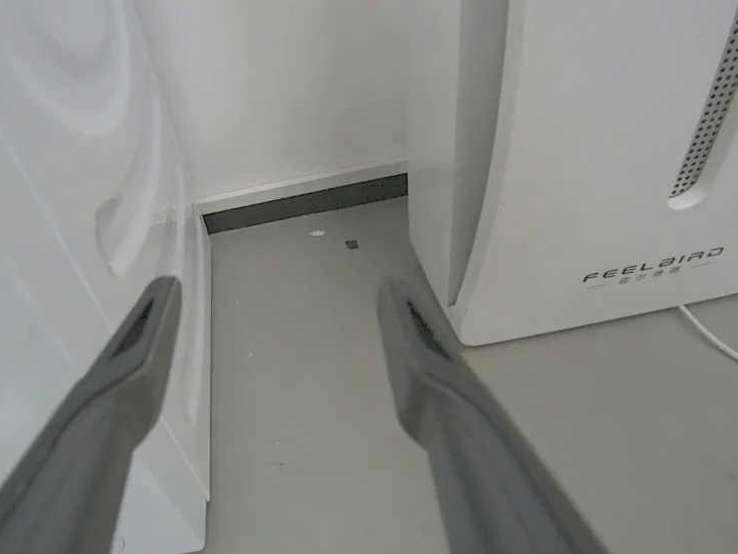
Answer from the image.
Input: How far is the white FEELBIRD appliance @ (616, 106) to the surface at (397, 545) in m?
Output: About 0.407 m.
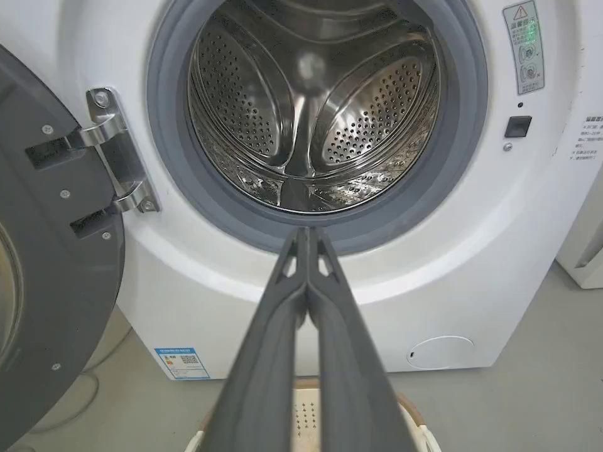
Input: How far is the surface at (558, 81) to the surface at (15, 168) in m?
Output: About 0.482 m.
